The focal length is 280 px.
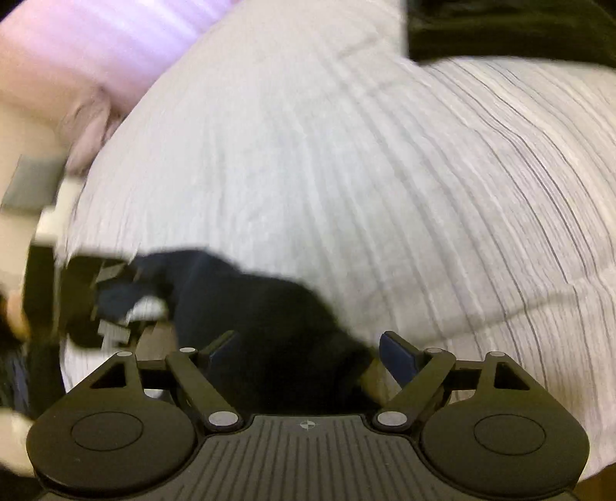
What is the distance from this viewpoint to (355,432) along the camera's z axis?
5.4cm

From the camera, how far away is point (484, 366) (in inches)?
3.00

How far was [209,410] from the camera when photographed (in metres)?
0.060

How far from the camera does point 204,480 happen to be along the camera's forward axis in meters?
0.038

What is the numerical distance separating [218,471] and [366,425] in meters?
0.033

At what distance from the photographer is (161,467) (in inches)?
1.54

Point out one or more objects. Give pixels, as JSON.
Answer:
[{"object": "pink pillow", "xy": [88, 131]}, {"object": "bed", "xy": [475, 122]}]

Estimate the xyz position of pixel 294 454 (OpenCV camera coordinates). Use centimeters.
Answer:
(-0.2, 3.6, 4.8)

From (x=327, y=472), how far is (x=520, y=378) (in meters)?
0.067

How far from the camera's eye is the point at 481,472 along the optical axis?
3.7 cm

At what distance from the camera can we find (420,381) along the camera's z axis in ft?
0.242

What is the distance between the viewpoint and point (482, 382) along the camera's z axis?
67 millimetres

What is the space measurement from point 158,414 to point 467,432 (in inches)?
2.77

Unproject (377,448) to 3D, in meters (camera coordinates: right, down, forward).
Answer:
(0.014, 0.036, 0.049)

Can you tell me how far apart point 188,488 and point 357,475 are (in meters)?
0.030
